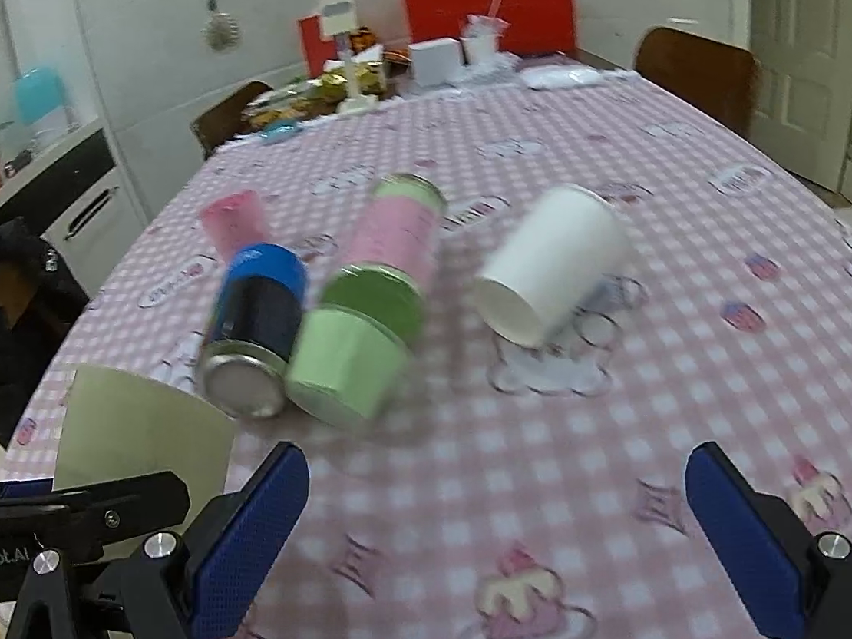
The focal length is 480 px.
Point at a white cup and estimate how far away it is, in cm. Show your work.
Position in the image: (571, 238)
Edges: (488, 324), (608, 204)
Apparent span = √((608 - 488)² + (324 - 204)²) = 170 px
True span ≈ 10.7 cm
Distance from the camera = focal length × true span / apparent span = 480 × 10.7 / 170 = 30.2 cm
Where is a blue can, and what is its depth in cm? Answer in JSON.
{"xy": [259, 308], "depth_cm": 25.6}
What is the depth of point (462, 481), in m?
0.226
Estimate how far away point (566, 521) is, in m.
0.203
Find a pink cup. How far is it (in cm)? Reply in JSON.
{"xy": [234, 221], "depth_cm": 36.8}
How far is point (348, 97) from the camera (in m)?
0.884
